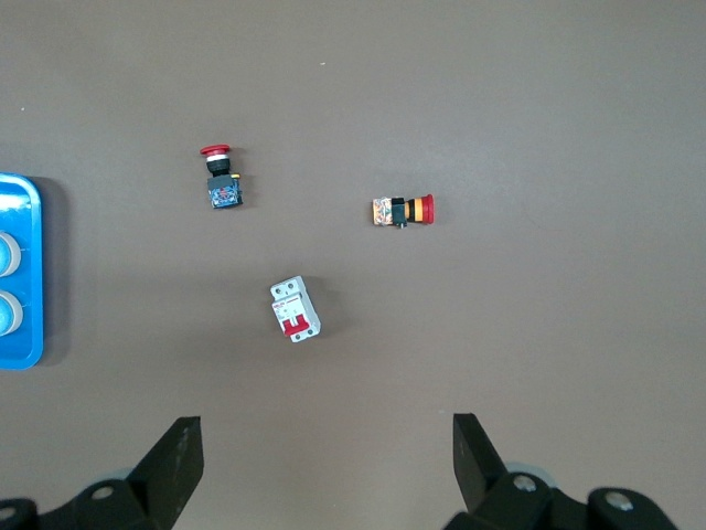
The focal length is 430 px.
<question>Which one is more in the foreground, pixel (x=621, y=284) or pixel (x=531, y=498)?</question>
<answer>pixel (x=531, y=498)</answer>
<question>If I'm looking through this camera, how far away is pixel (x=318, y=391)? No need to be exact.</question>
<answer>approximately 60 cm</answer>
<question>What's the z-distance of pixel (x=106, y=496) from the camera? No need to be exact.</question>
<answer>approximately 10 cm</answer>
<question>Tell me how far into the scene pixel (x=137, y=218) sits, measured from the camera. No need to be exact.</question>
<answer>approximately 58 cm</answer>
